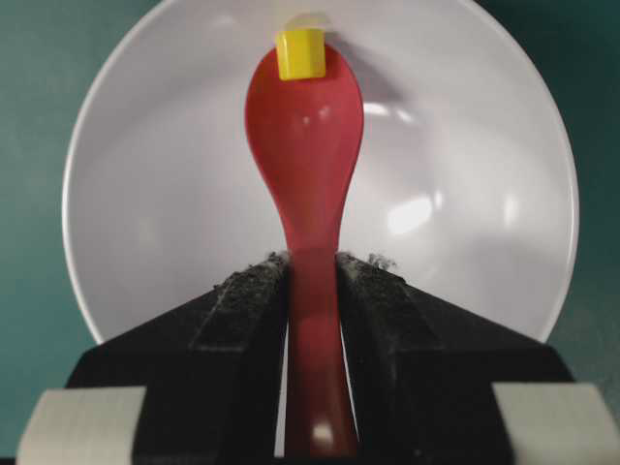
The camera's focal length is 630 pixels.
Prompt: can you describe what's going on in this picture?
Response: a black gripper is holding a red spoon by its handle over a shiny white round dish. a small yellow block sits at the tip of the spoon's bowl, and the surface underneath everything is dark green.

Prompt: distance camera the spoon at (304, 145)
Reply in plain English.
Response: 0.159 metres or so.

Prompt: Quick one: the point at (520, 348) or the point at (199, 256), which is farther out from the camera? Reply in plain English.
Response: The point at (199, 256) is the farther one.

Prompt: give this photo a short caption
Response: gripper holding a red spoon with a yellow block

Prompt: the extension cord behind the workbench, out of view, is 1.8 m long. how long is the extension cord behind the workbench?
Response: the extension cord is 1.8 m long.

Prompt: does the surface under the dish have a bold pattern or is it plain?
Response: plain, no bold pattern

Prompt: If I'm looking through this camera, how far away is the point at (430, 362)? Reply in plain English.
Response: Looks like 0.080 metres.

